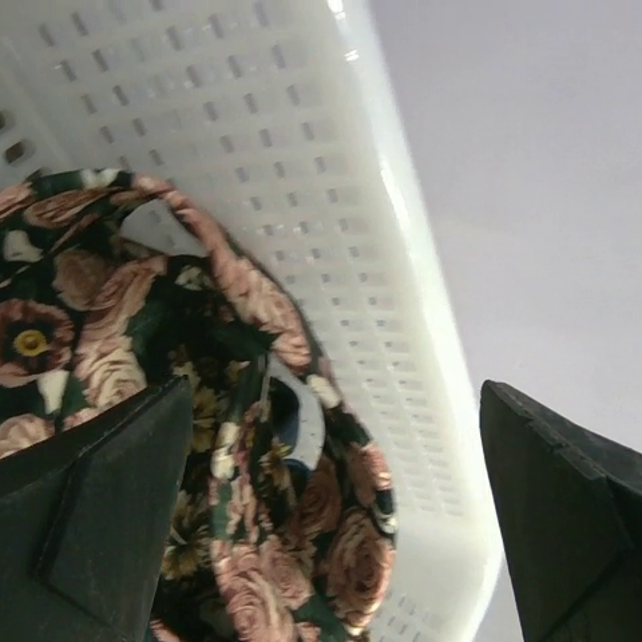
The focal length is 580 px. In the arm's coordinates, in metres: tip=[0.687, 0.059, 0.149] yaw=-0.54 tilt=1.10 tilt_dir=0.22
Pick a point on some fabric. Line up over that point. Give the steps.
Fabric: at (23, 317)
Going straight down, the gripper lands at: (172, 355)
Offset right in the image ≈ -0.041 m
Offset up in the image ≈ 0.018 m
Image right, in the arm's axes = (cos(yaw), sin(yaw)) = (cos(-0.54), sin(-0.54)) = (0.858, -0.514)
Image up, in the arm's axes = (-sin(yaw), cos(yaw)) = (0.514, 0.858)
Move = offset right * image right + offset up * image up = -0.041 * (0.858, -0.514) + 0.018 * (0.514, 0.858) = (-0.026, 0.037) m
Goal = tip + move = (0.687, 0.059) + (-0.026, 0.037) = (0.661, 0.096) m
Distance to move = sqrt((-0.026)^2 + 0.037^2) = 0.045 m
Lined up already (within 0.02 m)? 0.045 >= 0.02, so no
